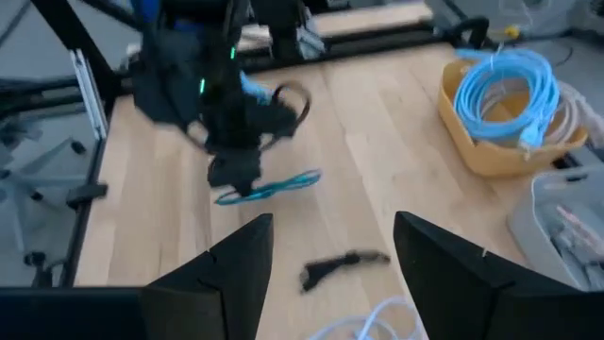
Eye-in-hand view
How far is the yellow bin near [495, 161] from where the fingertips are, in cm?
40.9
